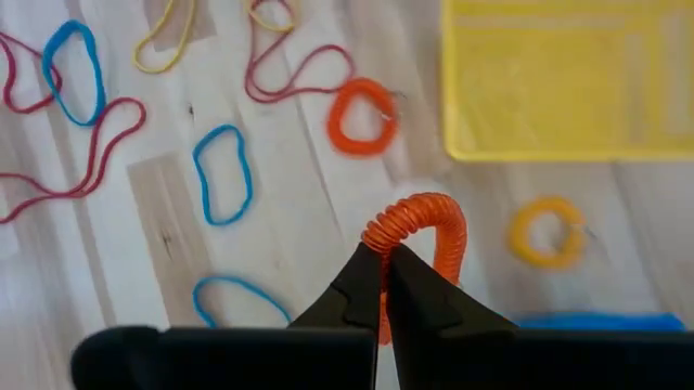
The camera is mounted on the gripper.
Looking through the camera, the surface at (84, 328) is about 24.5cm away.
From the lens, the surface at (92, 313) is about 24.6cm away.
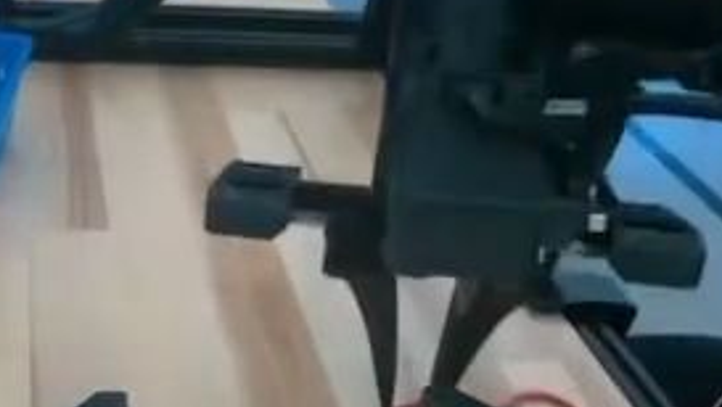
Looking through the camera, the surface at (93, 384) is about 35.6cm away.
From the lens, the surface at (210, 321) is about 40.8cm away.
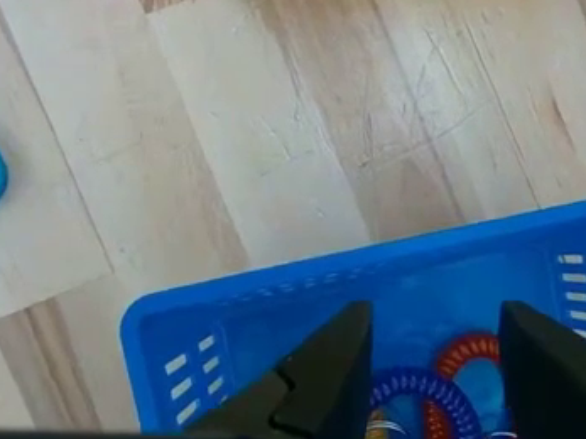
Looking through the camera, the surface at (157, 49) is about 20.5cm away.
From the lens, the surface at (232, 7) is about 20.5cm away.
